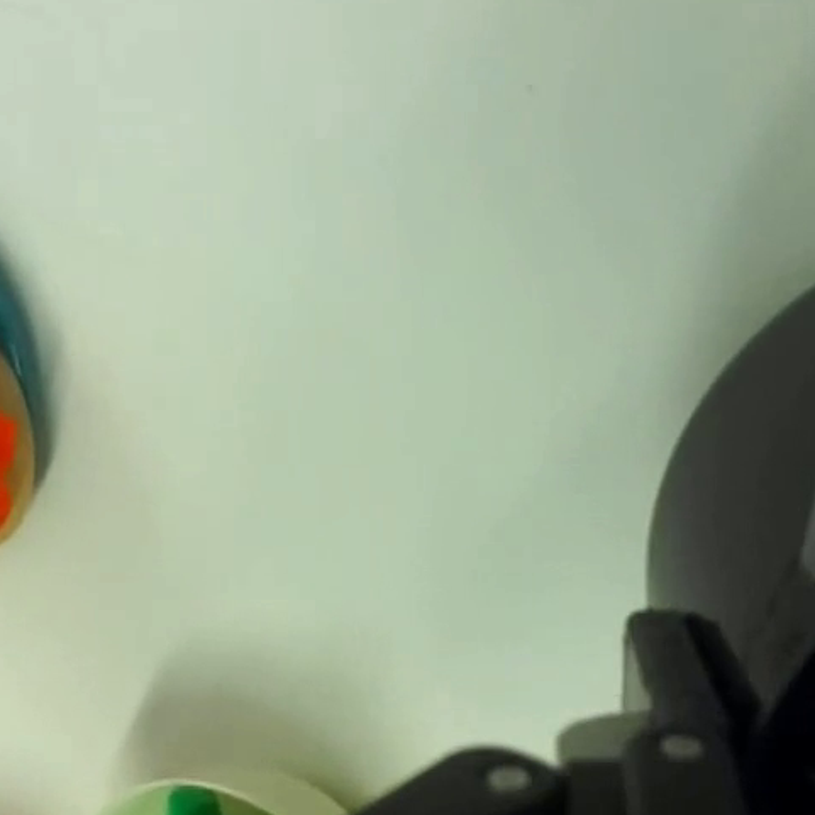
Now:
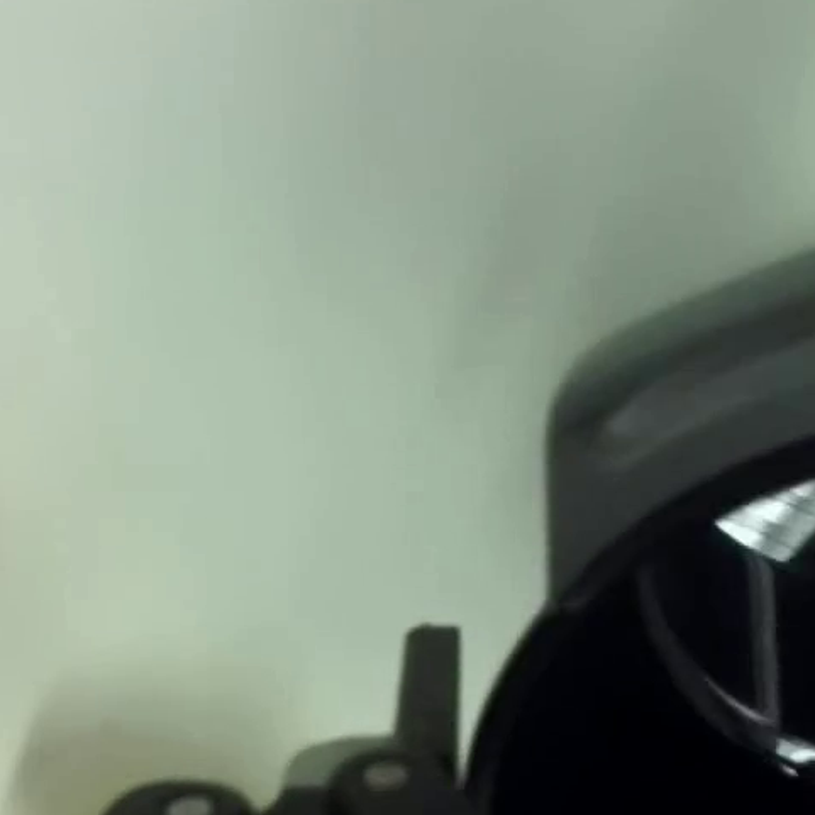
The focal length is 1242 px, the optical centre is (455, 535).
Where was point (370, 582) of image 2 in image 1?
[469, 576]
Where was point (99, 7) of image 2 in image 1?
[288, 80]
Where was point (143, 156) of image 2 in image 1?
[309, 205]
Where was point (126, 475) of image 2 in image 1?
[263, 471]
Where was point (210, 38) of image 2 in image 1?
[377, 113]
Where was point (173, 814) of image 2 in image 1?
on the gripper
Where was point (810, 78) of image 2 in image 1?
out of view
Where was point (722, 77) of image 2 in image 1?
[805, 187]
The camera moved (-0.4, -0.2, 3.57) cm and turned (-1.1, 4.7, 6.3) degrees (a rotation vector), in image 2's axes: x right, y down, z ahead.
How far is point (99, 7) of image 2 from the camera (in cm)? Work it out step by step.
In image 1: (288, 80)
Lens distortion: small
Without the rotation = (288, 80) rotated by (1.1, -4.7, -6.3) degrees = (130, 72)
Parallax in y = 72 - 7 = 65 px
Pixels from centre = 72 - 535 = -463 px
Depth = (focal length * move down - pixels from centre * move ahead) / parallax = (1242 * (-0.2) - (-463) * 3.57) / 65 = (-248.4 - (-1652.91)) / 65 = 1404.51 / 65 = 21.6 cm
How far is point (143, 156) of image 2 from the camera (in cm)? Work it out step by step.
In image 1: (309, 205)
Lens distortion: small
Without the rotation = (309, 205) rotated by (1.1, -4.7, -6.3) degrees = (166, 198)
Parallax in y = 198 - 156 = 42 px
Pixels from centre = 198 - 535 = -337 px
Depth = (focal length * move down - pixels from centre * move ahead) / parallax = (1242 * (-0.2) - (-337) * 3.57) / 42 = (-248.4 - (-1203.09)) / 42 = 954.69 / 42 = 22.7 cm
